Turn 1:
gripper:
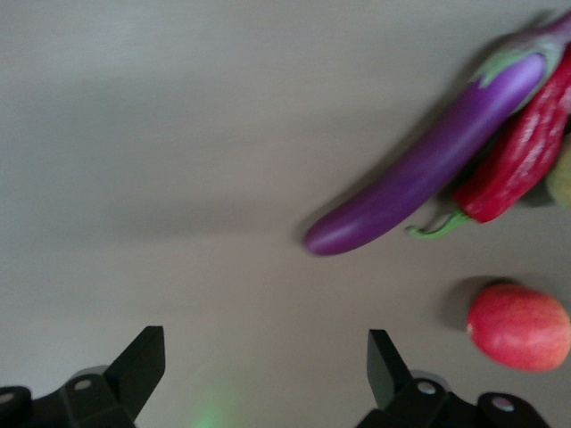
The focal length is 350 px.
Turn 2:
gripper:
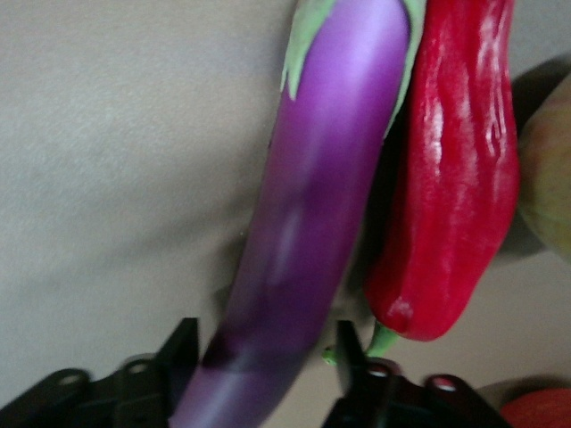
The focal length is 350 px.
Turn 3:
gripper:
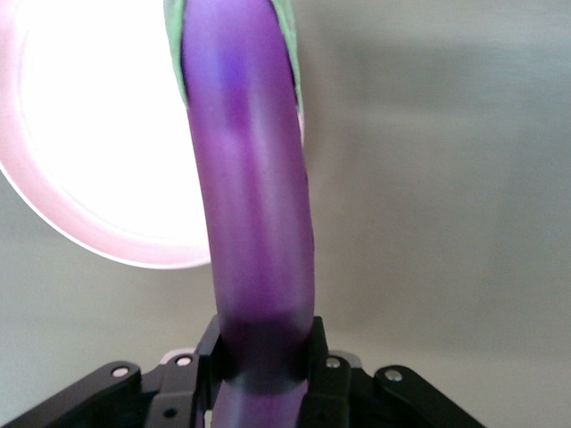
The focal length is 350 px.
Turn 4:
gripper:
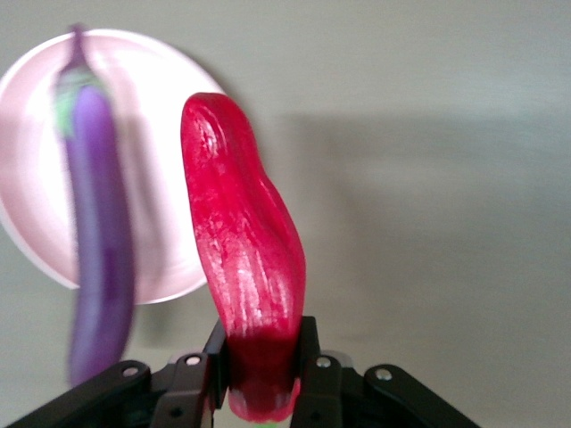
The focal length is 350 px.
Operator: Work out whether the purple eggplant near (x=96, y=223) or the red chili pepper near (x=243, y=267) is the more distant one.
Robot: the purple eggplant
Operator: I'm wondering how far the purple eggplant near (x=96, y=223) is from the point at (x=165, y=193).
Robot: 57 mm
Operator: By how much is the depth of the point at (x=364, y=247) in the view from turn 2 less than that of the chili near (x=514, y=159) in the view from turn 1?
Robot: 92 mm
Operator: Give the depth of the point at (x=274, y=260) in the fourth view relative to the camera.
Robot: 115 mm
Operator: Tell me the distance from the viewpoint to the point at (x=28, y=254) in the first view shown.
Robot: 361 mm
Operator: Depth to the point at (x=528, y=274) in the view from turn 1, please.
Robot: 328 mm
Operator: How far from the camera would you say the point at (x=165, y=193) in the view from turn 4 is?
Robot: 268 mm
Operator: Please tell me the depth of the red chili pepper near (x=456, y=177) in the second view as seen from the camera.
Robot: 104 mm
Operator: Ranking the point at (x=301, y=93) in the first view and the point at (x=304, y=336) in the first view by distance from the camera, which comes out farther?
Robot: the point at (x=304, y=336) in the first view
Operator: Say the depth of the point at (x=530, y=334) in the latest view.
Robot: 284 mm
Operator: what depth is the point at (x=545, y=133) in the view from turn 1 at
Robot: 235 mm
